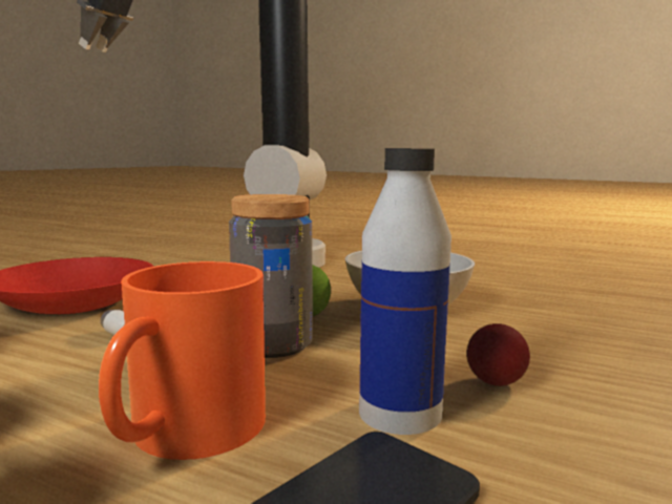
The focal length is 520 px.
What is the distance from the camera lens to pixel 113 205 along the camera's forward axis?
5.139 feet

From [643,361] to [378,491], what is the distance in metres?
0.298

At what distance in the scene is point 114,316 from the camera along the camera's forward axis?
47.4 centimetres

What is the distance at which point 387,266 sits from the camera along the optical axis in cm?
30.1

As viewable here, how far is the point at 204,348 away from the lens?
0.283 meters

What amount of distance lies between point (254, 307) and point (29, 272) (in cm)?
43.7

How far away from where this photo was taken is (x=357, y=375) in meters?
0.402

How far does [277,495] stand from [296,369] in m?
0.165

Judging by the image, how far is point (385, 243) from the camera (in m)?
0.300

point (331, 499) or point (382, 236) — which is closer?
point (331, 499)

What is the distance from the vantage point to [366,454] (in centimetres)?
28.4

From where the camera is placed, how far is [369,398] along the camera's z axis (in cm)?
32.6

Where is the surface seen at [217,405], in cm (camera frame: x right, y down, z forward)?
(-6.6, 8.6, 29.2)

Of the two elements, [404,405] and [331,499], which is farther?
[404,405]

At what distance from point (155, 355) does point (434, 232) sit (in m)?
0.169

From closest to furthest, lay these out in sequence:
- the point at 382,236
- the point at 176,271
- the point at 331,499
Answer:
the point at 331,499, the point at 382,236, the point at 176,271

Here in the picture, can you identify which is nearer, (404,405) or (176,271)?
(404,405)

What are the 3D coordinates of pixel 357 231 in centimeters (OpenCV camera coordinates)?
(4.7, -4.4, 111.5)

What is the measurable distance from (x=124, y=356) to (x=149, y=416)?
0.049m

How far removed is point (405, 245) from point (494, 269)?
20.18 inches

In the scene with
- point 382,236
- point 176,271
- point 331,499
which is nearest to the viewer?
point 331,499

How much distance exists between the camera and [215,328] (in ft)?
0.930

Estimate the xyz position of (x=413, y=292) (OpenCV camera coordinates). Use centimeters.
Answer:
(4.5, 2.4, 30.0)
